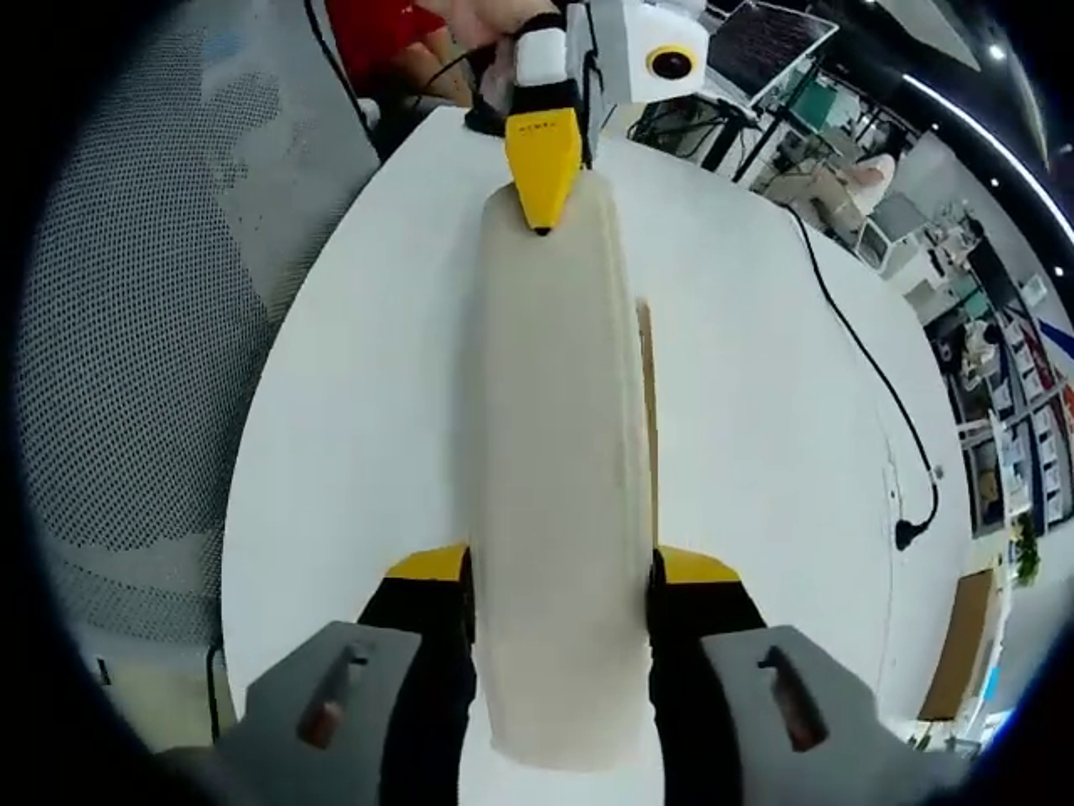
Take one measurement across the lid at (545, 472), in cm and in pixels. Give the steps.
True size ≈ 5.2 cm
Opposite edges: (474, 472), (650, 472)
Size in the image = 650 - 474 = 176 px
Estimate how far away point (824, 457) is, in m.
0.242
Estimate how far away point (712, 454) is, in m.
0.216
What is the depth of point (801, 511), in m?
0.214
